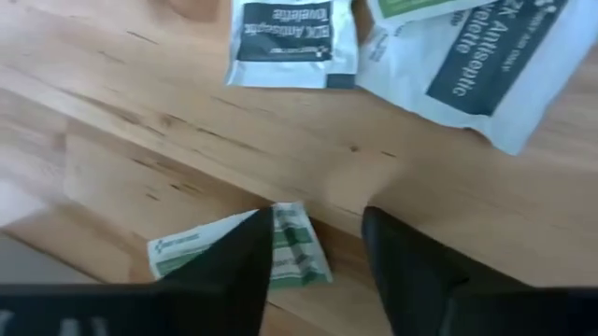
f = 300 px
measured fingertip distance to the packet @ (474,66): 6.6cm.
